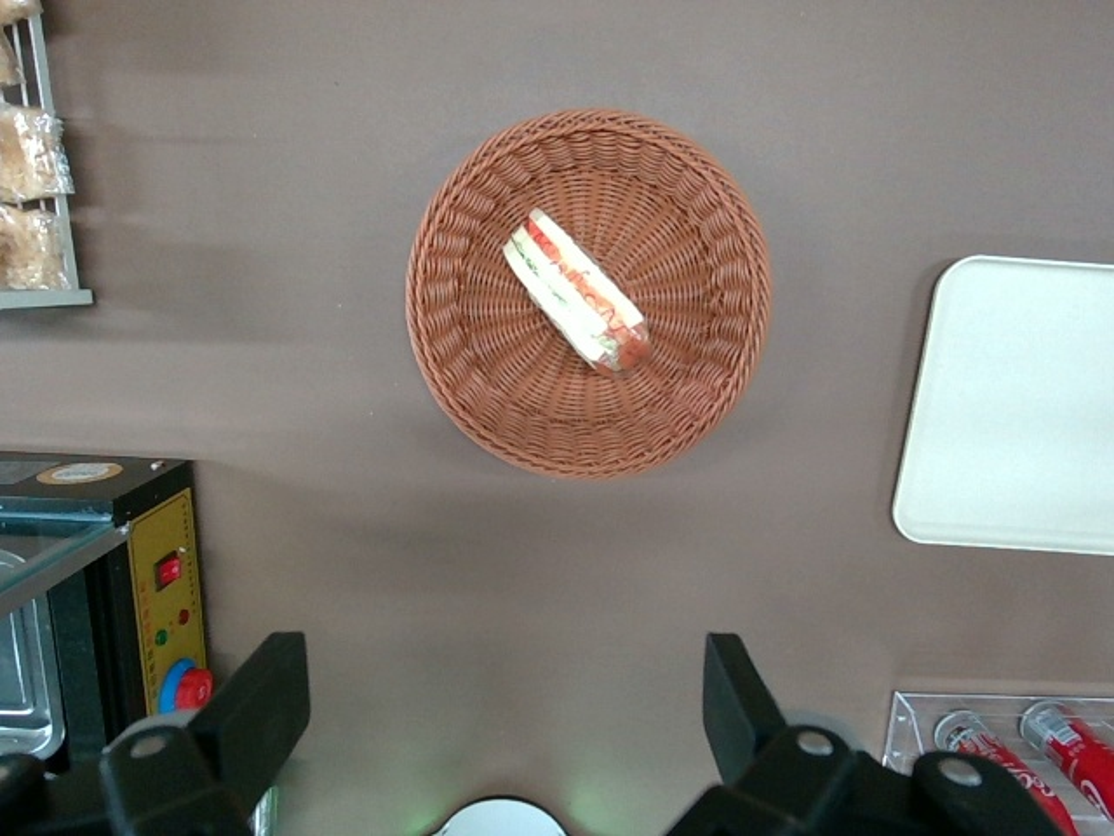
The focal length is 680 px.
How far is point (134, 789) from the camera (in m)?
0.095
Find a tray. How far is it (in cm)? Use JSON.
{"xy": [1019, 401], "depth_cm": 60.9}
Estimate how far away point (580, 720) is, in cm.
69.1
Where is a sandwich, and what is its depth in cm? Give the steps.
Pixel: (575, 293)
Opposite edges: (548, 319), (601, 271)
Size in the image = sqrt((601 - 548)^2 + (319 - 271)^2) = 72 px
True size ≈ 5.2 cm
Depth = focal length * true size / size in the image = 680 * 5.2 / 72 = 49.1 cm
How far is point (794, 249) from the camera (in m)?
0.582
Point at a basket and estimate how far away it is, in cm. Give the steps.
Pixel: (472, 349)
Opposite edges: (589, 110), (589, 478)
Size in the image = 478 - 110 = 368 px
True size ≈ 28.8 cm
Depth = focal length * true size / size in the image = 680 * 28.8 / 368 = 53.2 cm
